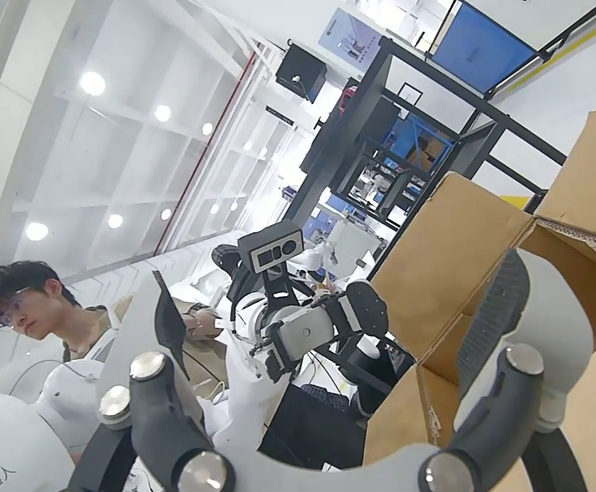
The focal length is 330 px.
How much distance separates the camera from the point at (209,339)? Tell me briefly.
The estimated depth of the point at (209,339) from the camera is 1.104 m.
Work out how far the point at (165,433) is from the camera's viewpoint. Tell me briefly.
The point at (165,433) sits 0.068 m from the camera.
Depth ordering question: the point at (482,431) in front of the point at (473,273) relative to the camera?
Yes
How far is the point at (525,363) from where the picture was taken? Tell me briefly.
Along the camera's viewing axis, the point at (525,363) is 0.065 m out.
